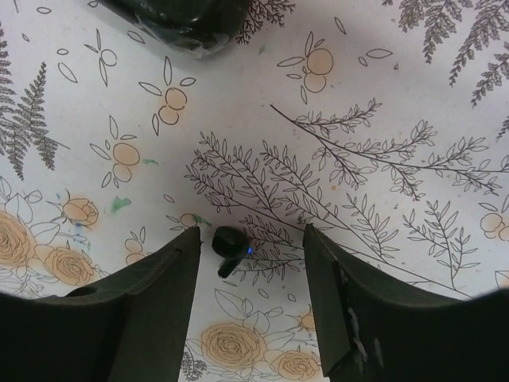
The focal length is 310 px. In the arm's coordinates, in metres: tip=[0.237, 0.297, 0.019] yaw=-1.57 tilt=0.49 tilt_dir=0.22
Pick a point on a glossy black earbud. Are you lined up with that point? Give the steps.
Glossy black earbud: at (231, 243)
Spot straight below the gripper: (253, 229)
Gap right in the picture ~ -0.010 m
Gap up in the picture ~ -0.005 m
Picture right, in the arm's axes = (cos(yaw), sin(yaw)) = (cos(-1.57), sin(-1.57)) = (0.001, -1.000)
Picture up, in the arm's axes = (-sin(yaw), cos(yaw)) = (1.000, 0.001)
Move = gap right * picture right + gap up * picture up = -0.010 * (0.001, -1.000) + (-0.005) * (1.000, 0.001) = (-0.005, 0.010) m
Target = tip + move = (0.237, 0.297) + (-0.005, 0.010) = (0.232, 0.307) m
Distance to move = sqrt((-0.005)**2 + 0.010**2) = 0.011 m
Lined up (within 0.02 m)? 0.011 < 0.02, so yes
